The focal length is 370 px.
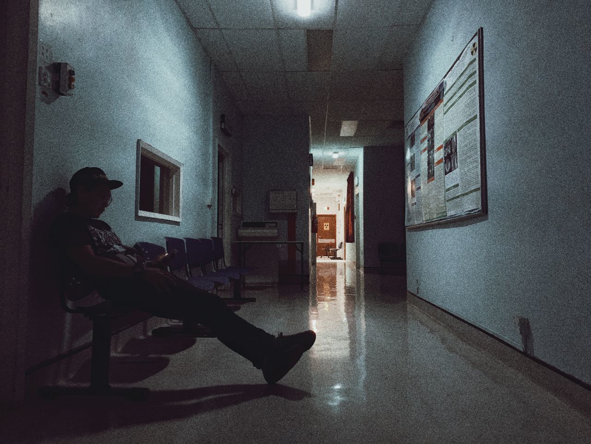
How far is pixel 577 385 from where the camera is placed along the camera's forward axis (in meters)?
1.58

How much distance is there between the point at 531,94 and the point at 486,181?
695 millimetres

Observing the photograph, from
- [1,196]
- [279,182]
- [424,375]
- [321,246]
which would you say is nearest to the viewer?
[1,196]

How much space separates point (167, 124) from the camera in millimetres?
3533

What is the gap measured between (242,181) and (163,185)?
324 cm

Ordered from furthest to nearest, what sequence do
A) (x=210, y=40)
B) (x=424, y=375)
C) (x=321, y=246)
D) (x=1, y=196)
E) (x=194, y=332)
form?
(x=321, y=246), (x=210, y=40), (x=194, y=332), (x=424, y=375), (x=1, y=196)

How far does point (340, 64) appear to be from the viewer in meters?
5.23

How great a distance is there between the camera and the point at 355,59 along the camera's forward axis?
200 inches

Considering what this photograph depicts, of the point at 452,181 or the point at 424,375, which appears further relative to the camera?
the point at 452,181

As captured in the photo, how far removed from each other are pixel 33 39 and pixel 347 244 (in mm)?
13778

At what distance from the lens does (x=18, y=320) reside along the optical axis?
163 cm

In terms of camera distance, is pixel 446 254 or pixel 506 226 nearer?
pixel 506 226

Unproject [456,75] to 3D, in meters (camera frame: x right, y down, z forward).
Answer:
(1.30, -1.18, 3.01)

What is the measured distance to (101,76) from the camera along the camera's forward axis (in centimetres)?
237

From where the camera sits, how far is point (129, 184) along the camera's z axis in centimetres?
278

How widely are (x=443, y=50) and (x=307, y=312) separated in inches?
112

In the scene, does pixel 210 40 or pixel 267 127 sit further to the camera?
pixel 267 127

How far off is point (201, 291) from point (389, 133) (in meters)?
7.50

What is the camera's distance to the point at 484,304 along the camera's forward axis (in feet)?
8.28

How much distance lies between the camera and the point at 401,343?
8.81 ft

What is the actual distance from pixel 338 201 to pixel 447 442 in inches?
701

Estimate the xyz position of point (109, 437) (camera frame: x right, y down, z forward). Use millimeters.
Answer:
(-678, 783, 1363)

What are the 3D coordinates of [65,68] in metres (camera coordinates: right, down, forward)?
(-1.20, -0.80, 1.96)
